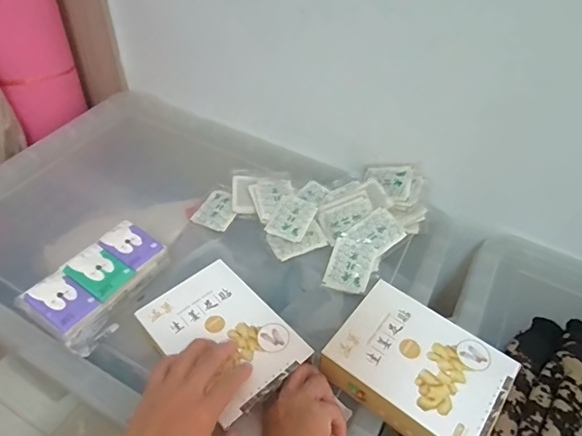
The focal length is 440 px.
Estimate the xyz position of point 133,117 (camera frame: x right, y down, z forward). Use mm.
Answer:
(-296, -189, 819)

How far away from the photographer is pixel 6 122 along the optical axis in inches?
31.24

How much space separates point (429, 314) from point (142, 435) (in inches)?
12.65

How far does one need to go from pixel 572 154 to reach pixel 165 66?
76.4 centimetres

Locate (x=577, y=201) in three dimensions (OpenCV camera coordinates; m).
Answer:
(0.448, -0.026, 0.682)

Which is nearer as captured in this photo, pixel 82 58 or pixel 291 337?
pixel 291 337

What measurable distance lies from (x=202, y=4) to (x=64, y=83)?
31.2cm

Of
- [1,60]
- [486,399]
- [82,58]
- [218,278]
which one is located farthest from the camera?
[82,58]

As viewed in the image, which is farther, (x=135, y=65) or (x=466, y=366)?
(x=135, y=65)

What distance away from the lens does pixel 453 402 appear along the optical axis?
0.428 meters

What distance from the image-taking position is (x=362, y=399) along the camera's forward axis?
1.505ft

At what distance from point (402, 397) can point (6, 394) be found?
2.617 feet

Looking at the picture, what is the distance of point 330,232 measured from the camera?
25.72 inches

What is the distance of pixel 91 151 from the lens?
0.784m

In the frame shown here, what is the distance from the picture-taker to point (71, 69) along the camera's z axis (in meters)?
0.856

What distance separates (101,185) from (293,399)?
55.3 centimetres

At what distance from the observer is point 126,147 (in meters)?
0.807

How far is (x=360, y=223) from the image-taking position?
2.127ft

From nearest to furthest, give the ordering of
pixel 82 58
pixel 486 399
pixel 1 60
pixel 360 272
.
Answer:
pixel 486 399 < pixel 360 272 < pixel 1 60 < pixel 82 58

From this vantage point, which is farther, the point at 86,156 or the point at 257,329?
the point at 86,156

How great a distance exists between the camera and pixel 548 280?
0.621 metres

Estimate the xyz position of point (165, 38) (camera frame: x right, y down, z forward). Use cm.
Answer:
(-24.9, -35.6, 86.6)

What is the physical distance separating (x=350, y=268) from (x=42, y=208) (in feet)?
1.734
